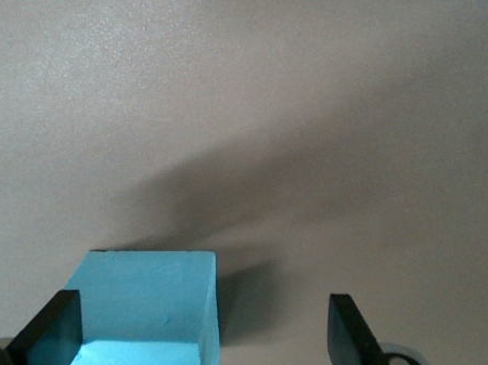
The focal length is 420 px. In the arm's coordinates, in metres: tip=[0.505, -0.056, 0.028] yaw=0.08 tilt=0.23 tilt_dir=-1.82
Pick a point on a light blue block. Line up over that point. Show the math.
Light blue block: pixel (148, 356)
Spot straight below the gripper: (205, 315)
Error right in the picture ≈ -0.018 m
Error up in the picture ≈ -0.003 m
Picture right, in the arm's axes = (cos(yaw), sin(yaw)) = (cos(0.08), sin(0.08)) = (0.997, 0.080)
Picture up, in the arm's axes = (-sin(yaw), cos(yaw)) = (-0.080, 0.997)
Move = error right × picture right + error up × picture up = -0.018 × (0.997, 0.080) + (-0.003) × (-0.080, 0.997) = (-0.018, -0.004) m
New position = tip + move = (0.505, -0.056) + (-0.018, -0.004) = (0.487, -0.060) m
Length of the move = √((-0.018)² + (-0.004)²) = 0.018 m
Lined up before the move (within 0.02 m)? 0.018 < 0.02, so yes
